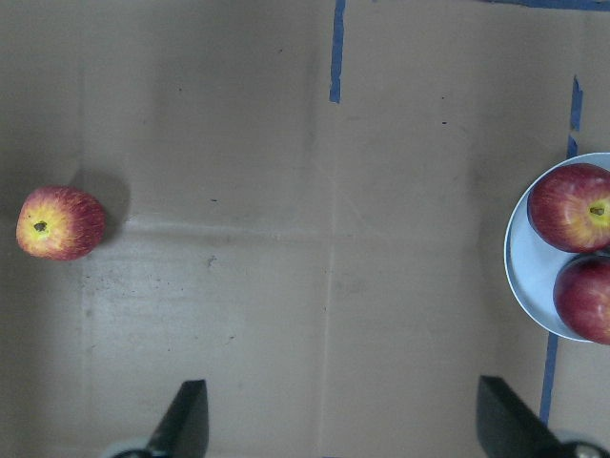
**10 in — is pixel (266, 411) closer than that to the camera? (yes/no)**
no

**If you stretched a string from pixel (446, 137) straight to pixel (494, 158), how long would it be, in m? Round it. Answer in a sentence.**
Measured in 3D, the distance from pixel (446, 137) to pixel (494, 158) is 0.05 m.

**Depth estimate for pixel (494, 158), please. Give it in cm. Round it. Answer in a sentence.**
Relative to the camera, pixel (494, 158) sits at a depth of 44 cm.

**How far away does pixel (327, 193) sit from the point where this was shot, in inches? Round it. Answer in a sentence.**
In camera coordinates, pixel (327, 193) has a depth of 17 in.

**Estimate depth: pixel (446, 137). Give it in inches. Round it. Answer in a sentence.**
Measured from the camera, pixel (446, 137) is 17 in away.

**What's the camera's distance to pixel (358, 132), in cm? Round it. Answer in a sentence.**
Pixel (358, 132) is at a depth of 44 cm.

